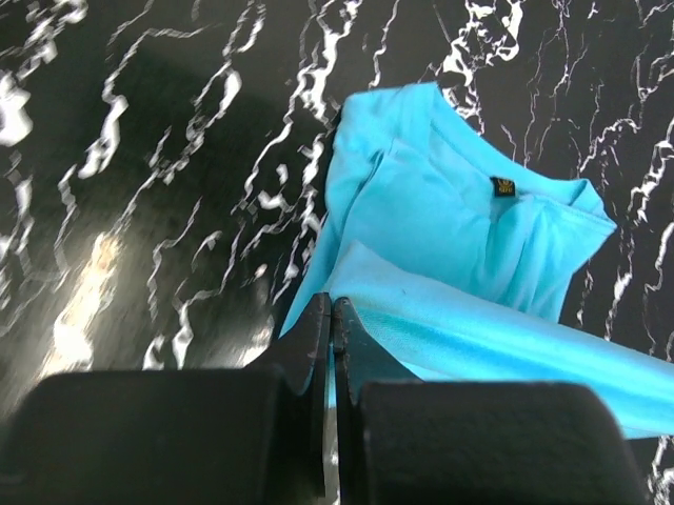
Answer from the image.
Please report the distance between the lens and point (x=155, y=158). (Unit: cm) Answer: 26.0 cm.
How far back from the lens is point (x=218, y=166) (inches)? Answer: 10.6 in.
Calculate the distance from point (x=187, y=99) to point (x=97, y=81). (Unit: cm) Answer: 5.3 cm.
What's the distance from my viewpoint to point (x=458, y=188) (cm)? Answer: 31.6 cm.
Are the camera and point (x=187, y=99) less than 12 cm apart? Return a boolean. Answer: False
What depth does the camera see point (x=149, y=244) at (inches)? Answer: 10.2 in.
